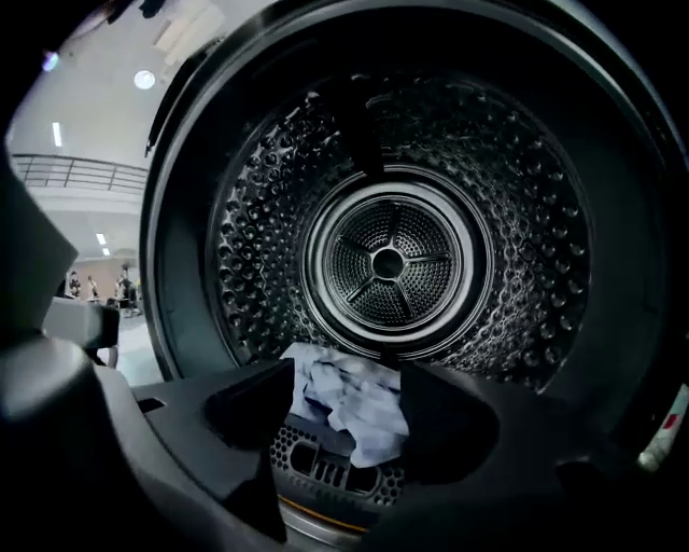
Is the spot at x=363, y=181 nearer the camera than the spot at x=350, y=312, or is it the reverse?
the spot at x=363, y=181

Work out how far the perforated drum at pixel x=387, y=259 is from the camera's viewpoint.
approx. 48.4 cm

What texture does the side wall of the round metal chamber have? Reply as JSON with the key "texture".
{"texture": "bumpy"}

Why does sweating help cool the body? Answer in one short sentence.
Sweat takes heat away from the skin as it evaporates.

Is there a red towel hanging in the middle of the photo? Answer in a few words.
No, there isn't one.

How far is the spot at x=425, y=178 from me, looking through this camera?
approx. 39.6 cm

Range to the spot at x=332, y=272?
approx. 54.0 cm

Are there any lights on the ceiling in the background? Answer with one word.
Yes

